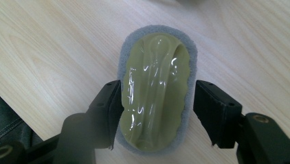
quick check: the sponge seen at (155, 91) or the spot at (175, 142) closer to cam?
the sponge seen at (155, 91)

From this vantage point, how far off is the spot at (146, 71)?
125 mm

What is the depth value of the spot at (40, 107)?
192 mm

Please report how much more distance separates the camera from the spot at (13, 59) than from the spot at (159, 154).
32 mm

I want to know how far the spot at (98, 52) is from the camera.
180 mm

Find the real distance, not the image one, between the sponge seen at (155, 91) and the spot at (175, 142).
66 mm

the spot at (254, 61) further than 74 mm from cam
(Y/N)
Y

